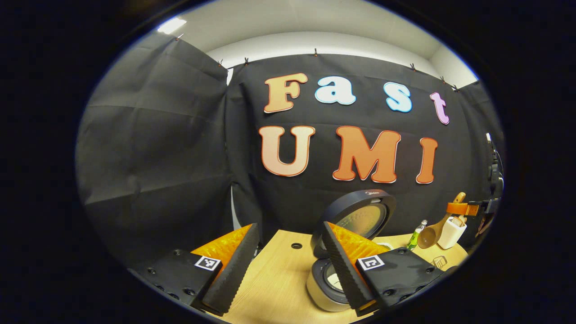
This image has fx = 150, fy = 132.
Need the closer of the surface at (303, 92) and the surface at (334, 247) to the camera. the surface at (334, 247)
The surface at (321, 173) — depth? ~72.8cm
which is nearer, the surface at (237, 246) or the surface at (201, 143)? the surface at (237, 246)
